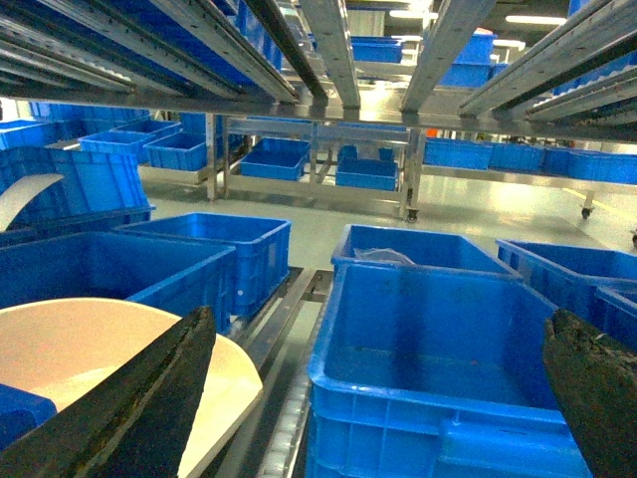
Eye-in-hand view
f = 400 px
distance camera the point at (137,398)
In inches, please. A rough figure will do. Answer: about 3 inches
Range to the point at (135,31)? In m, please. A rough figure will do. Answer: about 0.59 meters
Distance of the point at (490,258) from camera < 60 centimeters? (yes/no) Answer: no
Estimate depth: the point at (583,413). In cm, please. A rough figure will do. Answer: about 8 centimeters
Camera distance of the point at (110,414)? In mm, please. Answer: about 66 millimeters
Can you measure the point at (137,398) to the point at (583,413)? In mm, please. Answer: about 90 millimeters
